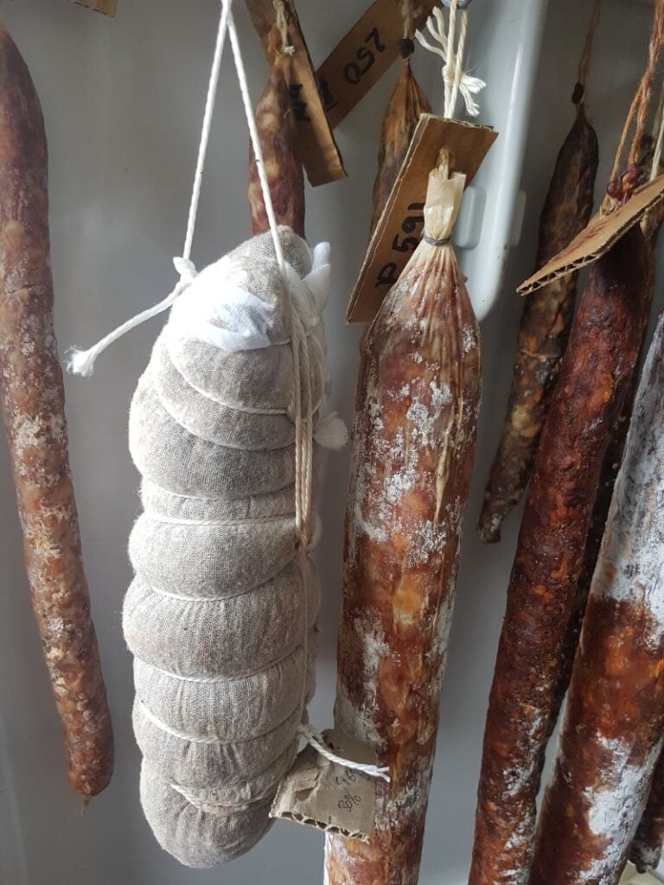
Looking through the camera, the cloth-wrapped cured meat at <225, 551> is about 364 mm away.
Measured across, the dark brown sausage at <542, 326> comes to 31 mm.
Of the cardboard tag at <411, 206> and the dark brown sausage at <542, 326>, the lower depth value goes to the cardboard tag.
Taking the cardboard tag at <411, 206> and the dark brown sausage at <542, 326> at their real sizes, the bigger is the dark brown sausage.
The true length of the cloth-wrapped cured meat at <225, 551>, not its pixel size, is 289 mm.
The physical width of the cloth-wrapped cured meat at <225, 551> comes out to 82 mm.
